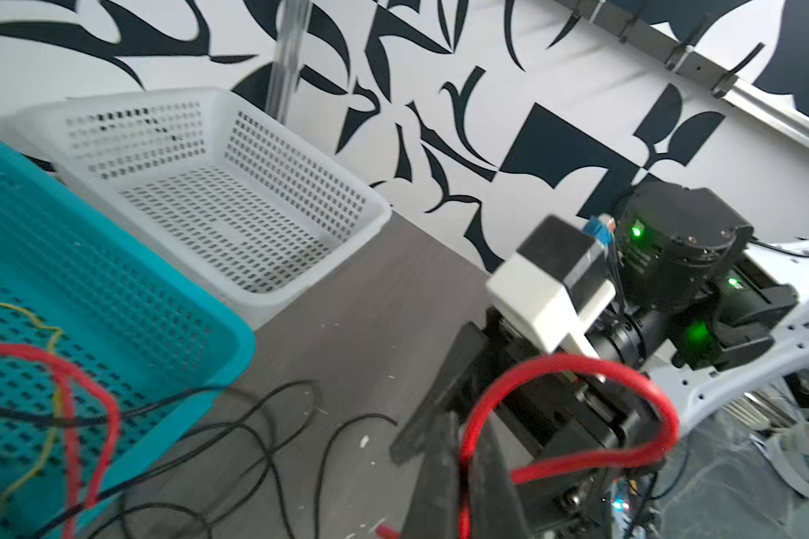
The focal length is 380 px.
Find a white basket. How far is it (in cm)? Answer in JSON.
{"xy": [200, 175], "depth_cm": 58.1}
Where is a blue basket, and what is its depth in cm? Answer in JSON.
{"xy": [152, 336], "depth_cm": 34.9}
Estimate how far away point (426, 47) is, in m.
0.667
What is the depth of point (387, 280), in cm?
61.0
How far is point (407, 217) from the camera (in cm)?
81.7
